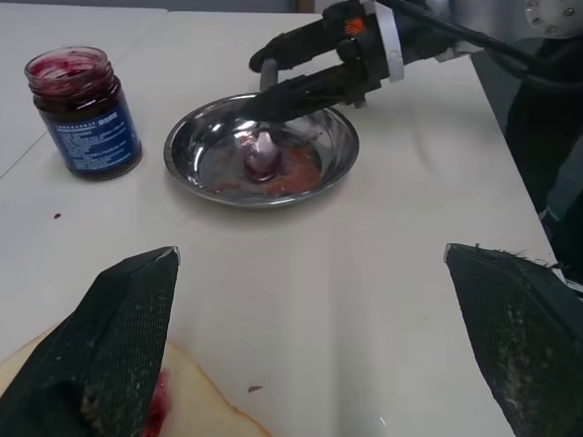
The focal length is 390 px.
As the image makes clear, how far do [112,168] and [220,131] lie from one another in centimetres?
8.7

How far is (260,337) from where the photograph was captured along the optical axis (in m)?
0.196

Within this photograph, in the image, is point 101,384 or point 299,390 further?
point 299,390

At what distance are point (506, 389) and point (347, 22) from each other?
0.247m

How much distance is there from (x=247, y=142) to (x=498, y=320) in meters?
0.256

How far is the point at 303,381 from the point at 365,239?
0.319 ft

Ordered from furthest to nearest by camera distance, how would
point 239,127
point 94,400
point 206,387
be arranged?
point 239,127, point 206,387, point 94,400

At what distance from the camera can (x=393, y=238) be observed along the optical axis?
24.4 centimetres

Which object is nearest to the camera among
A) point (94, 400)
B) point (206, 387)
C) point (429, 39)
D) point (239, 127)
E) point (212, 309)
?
point (94, 400)

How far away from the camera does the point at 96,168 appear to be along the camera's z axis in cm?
27.6

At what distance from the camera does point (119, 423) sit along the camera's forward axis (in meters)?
0.064

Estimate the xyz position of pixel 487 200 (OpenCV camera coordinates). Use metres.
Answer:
(0.136, -0.012, 0.271)

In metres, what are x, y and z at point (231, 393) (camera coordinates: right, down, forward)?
(-0.027, 0.080, 0.176)

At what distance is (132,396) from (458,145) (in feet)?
1.009

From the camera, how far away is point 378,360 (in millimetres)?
188

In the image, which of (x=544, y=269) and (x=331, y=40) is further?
(x=331, y=40)

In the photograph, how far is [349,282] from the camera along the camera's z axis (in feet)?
0.724

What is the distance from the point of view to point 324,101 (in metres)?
0.276

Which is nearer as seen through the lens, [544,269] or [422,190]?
[544,269]

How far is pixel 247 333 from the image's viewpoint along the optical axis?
19.8 cm

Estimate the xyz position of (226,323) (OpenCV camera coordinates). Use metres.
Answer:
(-0.034, 0.055, 0.201)

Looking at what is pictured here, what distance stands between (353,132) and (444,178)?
0.074 meters

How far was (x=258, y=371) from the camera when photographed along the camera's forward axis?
0.603ft
